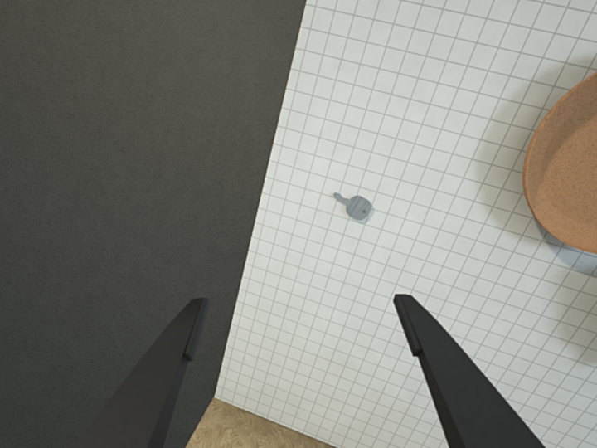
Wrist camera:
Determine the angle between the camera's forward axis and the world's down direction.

Roughly 18°.

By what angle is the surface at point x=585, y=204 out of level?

Roughly 0°.

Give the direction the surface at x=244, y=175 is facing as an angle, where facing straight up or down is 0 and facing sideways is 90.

Roughly 0°.

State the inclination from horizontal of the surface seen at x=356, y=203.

Roughly 0°.

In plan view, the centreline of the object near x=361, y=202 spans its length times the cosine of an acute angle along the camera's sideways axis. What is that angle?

Roughly 28°.

